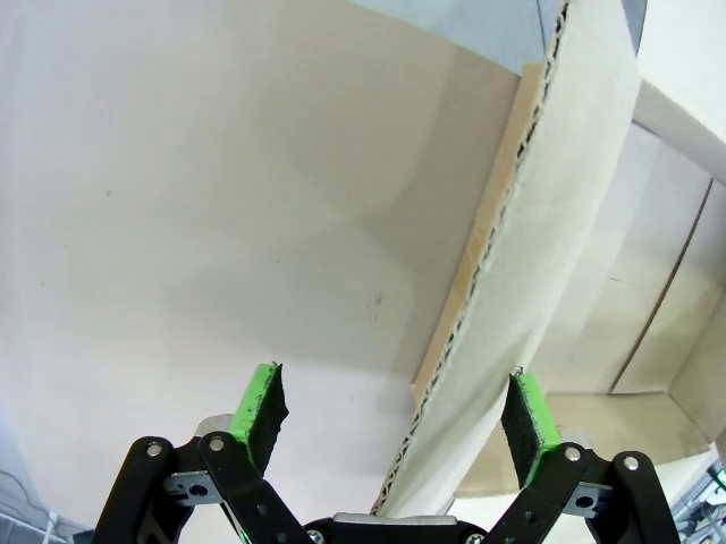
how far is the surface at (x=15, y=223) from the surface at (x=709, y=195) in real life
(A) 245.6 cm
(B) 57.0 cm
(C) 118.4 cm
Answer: (B)
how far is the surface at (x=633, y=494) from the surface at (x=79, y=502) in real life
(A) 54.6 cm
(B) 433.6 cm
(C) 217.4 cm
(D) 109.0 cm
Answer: (A)
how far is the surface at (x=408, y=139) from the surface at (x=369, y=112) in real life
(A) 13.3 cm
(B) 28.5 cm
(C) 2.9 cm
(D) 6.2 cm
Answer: (C)
